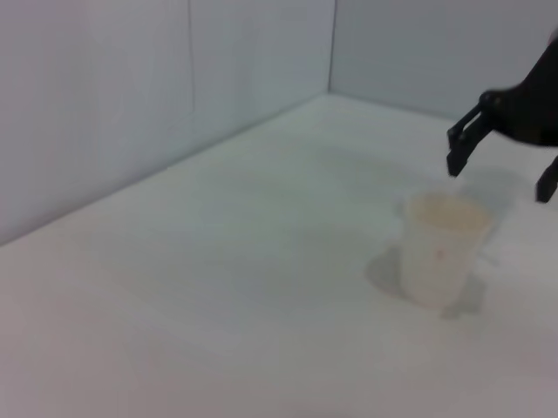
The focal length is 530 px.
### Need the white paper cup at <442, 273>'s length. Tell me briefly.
It measures roughly 4 inches.

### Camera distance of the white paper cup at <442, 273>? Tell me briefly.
Depth: 18 inches.

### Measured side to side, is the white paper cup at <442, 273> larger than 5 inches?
no

